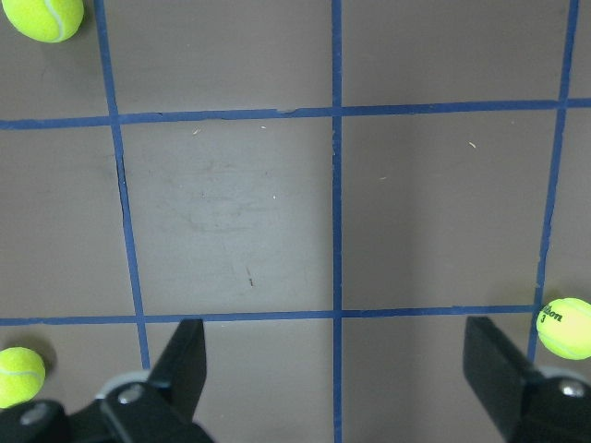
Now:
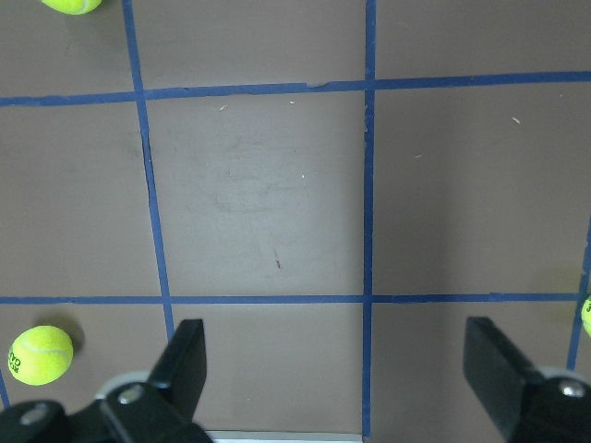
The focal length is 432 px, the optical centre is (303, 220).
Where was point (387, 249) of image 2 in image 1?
[355, 266]
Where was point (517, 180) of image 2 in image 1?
[475, 200]
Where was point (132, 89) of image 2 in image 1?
[107, 114]
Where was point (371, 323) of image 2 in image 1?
[341, 338]
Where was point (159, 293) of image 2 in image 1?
[133, 313]
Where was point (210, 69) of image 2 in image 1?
[183, 95]
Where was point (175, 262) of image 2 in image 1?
[149, 281]
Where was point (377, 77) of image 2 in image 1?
[343, 104]
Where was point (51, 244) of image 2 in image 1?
[23, 265]
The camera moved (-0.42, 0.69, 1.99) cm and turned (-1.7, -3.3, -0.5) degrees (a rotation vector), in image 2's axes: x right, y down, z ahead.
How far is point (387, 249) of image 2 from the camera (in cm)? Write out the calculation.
Same point in image 1: (355, 266)
Lens distortion: small
With the camera's turn undone = (355, 266) rotated by (1.7, 3.3, 0.5) degrees = (380, 254)
Disparity in x = 380 - 387 = -7 px, too small to triangulate
Depth: about 48.4 cm
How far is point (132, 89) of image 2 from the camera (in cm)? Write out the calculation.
Same point in image 1: (107, 114)
Lens distortion: small
With the camera's turn undone = (107, 114) rotated by (1.7, 3.3, 0.5) degrees = (136, 101)
Disparity in y = 101 - 89 = 12 px
Pixels from centre = 101 - 220 = -119 px
Depth = (focal length * move down - pixels from centre * move ahead) / disparity = (432 * 0.69 - (-119) * 1.99) / 12 = (298.08 - (-236.81)) / 12 = 534.89 / 12 = 44.6 cm
